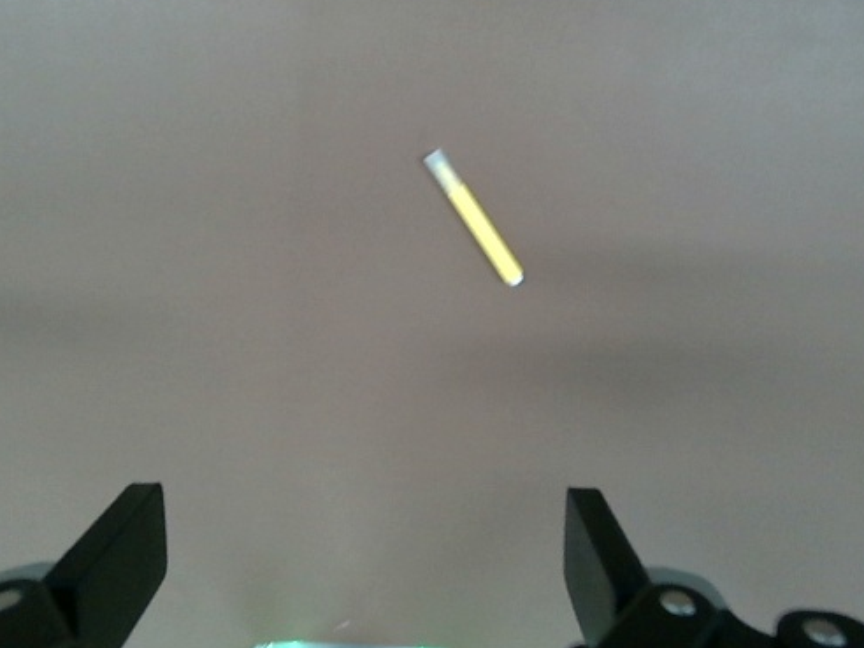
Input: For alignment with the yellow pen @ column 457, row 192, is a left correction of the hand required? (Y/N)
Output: N.
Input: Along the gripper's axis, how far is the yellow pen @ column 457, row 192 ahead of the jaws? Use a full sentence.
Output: In the gripper's forward direction, the gap from the tips to the yellow pen @ column 457, row 192 measures 409 mm.
